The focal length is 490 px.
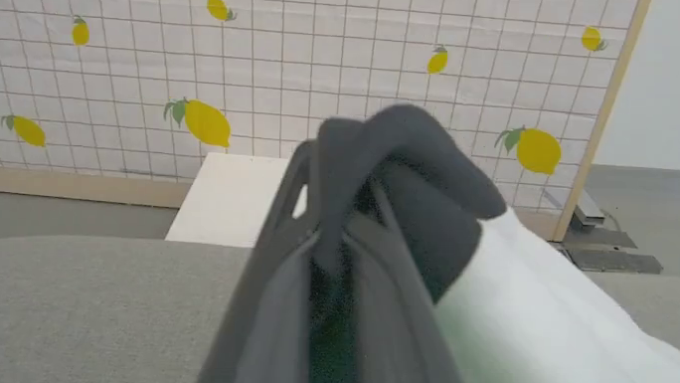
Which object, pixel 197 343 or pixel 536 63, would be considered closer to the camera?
pixel 197 343

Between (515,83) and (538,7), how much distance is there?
124 millimetres

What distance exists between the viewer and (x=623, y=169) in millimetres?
1088

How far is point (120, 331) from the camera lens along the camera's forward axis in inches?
12.23

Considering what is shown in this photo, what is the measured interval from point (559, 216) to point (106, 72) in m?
0.851

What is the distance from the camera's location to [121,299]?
333 millimetres

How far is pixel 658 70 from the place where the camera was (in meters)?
0.952

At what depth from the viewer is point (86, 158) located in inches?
34.62

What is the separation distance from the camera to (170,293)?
1.116 feet

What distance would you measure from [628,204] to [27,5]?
4.085ft

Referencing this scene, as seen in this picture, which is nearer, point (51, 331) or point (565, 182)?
point (51, 331)

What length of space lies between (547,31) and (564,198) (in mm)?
326

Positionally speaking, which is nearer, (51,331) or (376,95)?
(51,331)

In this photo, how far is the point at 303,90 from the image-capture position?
79.7 centimetres

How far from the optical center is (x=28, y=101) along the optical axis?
2.654ft

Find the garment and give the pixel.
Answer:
[571, 357]

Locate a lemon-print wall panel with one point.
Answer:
[272,9]

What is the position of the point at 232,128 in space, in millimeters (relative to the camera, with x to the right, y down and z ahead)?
(-190, -112, 841)

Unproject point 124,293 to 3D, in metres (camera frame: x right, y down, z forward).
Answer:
(-0.148, 0.070, 0.338)
